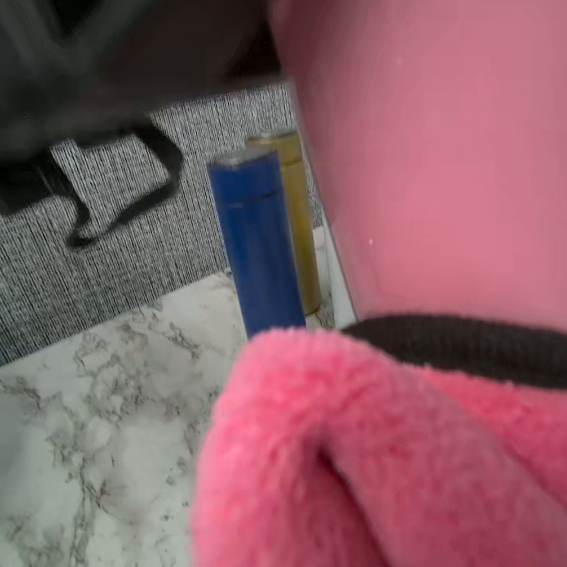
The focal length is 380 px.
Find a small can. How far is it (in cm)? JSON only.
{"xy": [243, 176], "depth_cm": 31.1}
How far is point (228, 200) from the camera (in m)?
0.319
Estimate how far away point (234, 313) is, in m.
0.548
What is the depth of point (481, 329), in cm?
6.4
